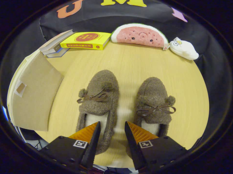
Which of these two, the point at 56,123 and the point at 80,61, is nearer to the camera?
the point at 56,123

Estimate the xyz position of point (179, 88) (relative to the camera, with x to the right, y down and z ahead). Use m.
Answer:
(0.234, 0.005, 0.221)

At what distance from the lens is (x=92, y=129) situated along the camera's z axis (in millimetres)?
105

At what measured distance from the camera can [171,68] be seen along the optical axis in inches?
10.76

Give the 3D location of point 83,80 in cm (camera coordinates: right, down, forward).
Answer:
(-10.5, -2.3, 24.0)

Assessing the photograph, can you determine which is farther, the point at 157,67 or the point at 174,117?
the point at 157,67

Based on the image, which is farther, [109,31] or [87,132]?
[109,31]

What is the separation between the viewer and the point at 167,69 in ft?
0.885

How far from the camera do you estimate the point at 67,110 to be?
182 mm

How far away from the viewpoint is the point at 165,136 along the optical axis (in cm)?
6.1

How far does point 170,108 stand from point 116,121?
0.165m

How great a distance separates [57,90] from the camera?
0.716 feet

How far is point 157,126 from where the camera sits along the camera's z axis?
116 millimetres

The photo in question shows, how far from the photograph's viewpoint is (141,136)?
8.2 cm

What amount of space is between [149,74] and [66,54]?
438 millimetres

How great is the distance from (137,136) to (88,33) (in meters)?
0.592

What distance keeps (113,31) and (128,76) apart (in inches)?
12.27
